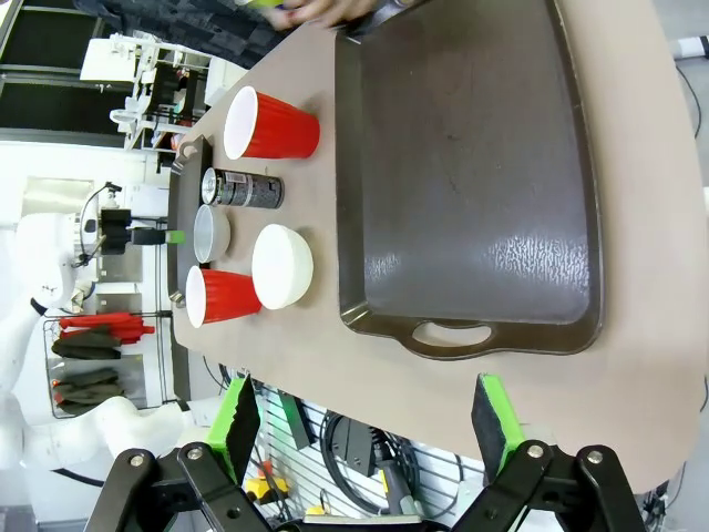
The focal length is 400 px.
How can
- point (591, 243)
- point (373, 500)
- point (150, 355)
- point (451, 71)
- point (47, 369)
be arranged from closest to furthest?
point (591, 243)
point (451, 71)
point (373, 500)
point (47, 369)
point (150, 355)

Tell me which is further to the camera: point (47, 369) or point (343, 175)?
point (47, 369)

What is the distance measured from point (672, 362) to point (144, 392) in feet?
15.371

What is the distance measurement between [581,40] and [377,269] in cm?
30.7

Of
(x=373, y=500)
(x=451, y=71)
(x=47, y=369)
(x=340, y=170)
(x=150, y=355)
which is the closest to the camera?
(x=451, y=71)

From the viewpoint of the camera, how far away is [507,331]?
31.1cm

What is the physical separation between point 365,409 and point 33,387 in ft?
14.071

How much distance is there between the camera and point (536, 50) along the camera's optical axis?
0.285 m

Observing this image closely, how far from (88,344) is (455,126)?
4334 mm

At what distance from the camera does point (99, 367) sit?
359.5 cm

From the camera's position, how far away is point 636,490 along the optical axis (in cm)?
22.5

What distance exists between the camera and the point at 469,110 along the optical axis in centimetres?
34.2

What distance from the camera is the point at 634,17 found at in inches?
8.45

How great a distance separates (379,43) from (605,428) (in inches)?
18.29

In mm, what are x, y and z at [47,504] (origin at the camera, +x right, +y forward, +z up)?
(-3040, 2561, -2238)

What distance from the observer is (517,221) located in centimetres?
31.2

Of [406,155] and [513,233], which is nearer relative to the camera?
[513,233]

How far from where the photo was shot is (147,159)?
3801 millimetres

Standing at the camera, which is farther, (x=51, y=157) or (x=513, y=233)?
(x=51, y=157)

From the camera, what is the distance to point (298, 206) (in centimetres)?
56.6

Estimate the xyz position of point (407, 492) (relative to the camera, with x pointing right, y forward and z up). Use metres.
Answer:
(0.073, 0.558, -0.338)

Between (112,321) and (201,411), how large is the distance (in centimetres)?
352.2

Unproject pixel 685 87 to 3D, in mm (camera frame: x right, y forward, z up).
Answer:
(247, 208, 142)
